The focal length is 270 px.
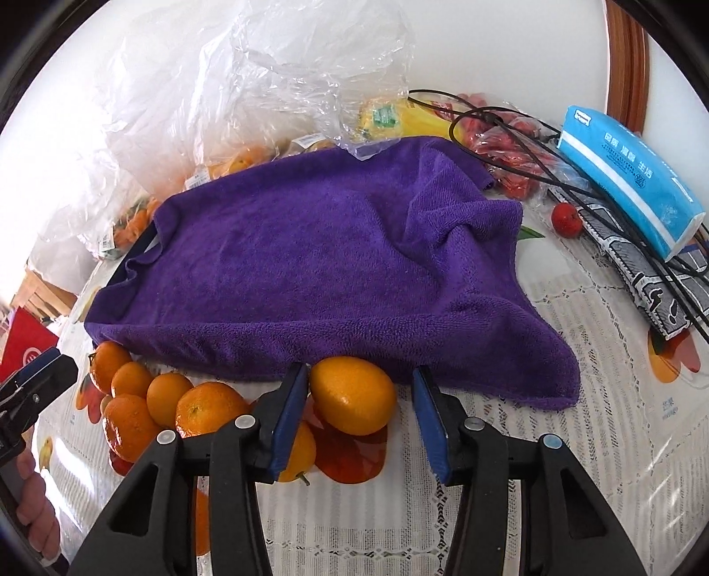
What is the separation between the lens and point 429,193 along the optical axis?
161 millimetres

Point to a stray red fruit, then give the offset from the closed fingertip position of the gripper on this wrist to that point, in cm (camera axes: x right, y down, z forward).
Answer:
[566,218], offset (15.3, -9.8, 2.4)

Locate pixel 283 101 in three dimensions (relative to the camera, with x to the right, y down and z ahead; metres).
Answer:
(-0.072, -0.190, 0.201)

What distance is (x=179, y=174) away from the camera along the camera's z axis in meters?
0.277

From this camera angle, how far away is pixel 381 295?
0.158 metres

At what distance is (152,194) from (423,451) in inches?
15.92

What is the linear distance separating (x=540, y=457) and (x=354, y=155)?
21.6 centimetres

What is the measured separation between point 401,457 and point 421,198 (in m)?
0.149

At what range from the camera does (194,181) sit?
0.287 m

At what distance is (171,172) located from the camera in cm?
26.5

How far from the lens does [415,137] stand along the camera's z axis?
216 mm

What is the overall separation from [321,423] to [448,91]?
0.412m

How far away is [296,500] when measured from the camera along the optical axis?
0.100 meters

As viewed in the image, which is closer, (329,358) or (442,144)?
(329,358)

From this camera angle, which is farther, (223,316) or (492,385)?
(223,316)

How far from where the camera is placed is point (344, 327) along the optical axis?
0.363 feet

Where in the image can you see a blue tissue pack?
[629, 177]

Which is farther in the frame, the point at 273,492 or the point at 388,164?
the point at 388,164

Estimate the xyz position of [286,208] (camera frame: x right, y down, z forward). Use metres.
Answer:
(-0.069, -0.088, 0.241)
